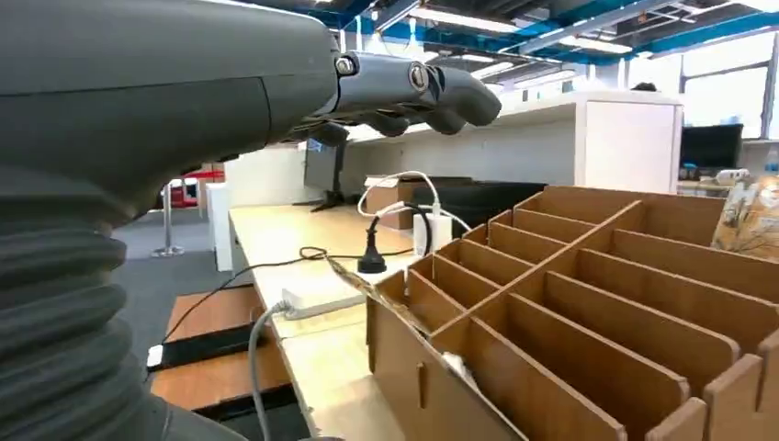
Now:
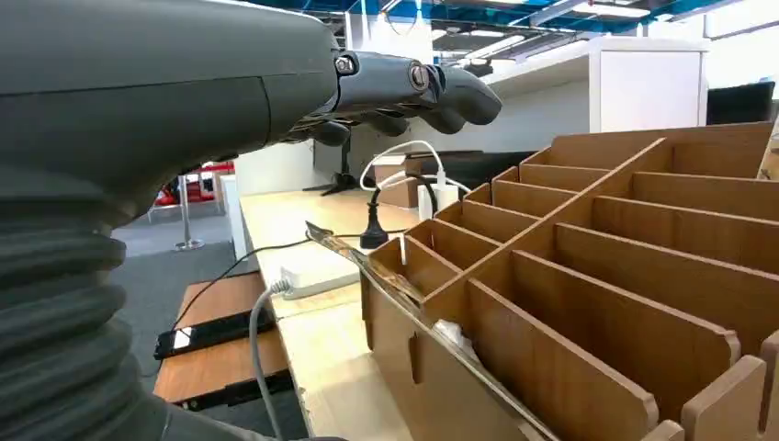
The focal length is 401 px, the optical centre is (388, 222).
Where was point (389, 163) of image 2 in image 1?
[382, 186]
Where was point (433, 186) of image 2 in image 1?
[428, 216]
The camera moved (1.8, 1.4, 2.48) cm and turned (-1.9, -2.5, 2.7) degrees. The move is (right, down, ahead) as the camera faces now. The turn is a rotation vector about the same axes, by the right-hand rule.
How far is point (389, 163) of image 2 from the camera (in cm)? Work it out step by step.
In image 1: (382, 186)
Lens distortion: small
Corrected for the turn = (382, 186) rotated by (1.9, 2.5, -2.7) degrees = (397, 172)
Disparity in y = 172 - 163 = 9 px, too small to triangulate
Estimated depth: about 85.8 cm
